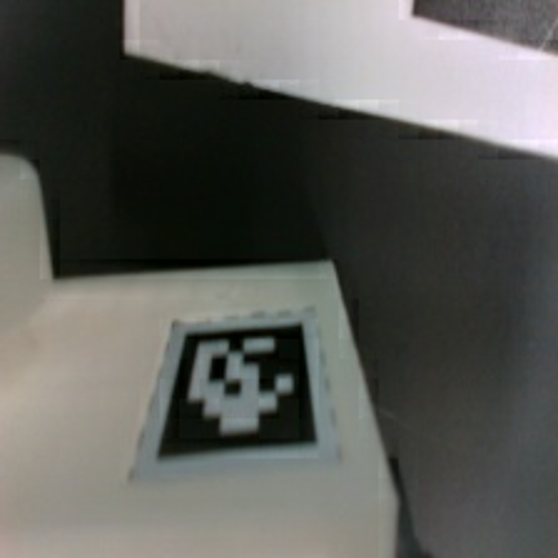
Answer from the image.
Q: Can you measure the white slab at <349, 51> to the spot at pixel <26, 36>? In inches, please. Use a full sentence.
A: The white slab at <349, 51> and the spot at pixel <26, 36> sit about 2.4 inches from each other.
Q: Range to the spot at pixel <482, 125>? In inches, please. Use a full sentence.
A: Looking through the camera, the spot at pixel <482, 125> is about 3.2 inches away.
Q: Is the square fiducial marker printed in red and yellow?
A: No, it is black and white.
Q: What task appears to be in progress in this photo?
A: The task is unclear, as no object is visibly being manipulated.
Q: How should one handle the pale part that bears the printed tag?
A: Hold it by its edges, keeping the tag uncovered.
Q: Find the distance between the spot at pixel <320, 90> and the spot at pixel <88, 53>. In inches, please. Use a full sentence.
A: The distance from the spot at pixel <320, 90> to the spot at pixel <88, 53> is 1.7 inches.
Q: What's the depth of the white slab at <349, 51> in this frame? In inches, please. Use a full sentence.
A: Seen from the camera, the white slab at <349, 51> lies at a depth of 3.0 inches.
